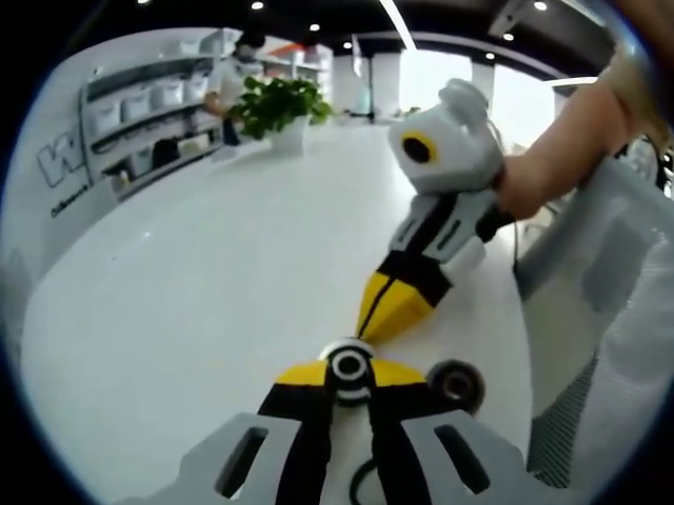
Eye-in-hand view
<question>Answer this for the image: the point at x=314, y=134 closer to the camera than the point at x=471, y=289? Yes or no?</question>
<answer>No</answer>
<question>Out of the point at x=175, y=368 and the point at x=250, y=225, which is closer in?</question>
<answer>point at x=175, y=368</answer>
<question>depth from camera for the point at x=444, y=324
(Unit: inches) Digits only.</question>
<answer>6.4</answer>
<question>The point at x=176, y=277 — depth? (Unit: inches) Digits only.</question>
<answer>8.5</answer>
<question>How far is the point at x=283, y=259 from me, looking through this camera? (Unit: inches) Digits only.</question>
<answer>9.3</answer>
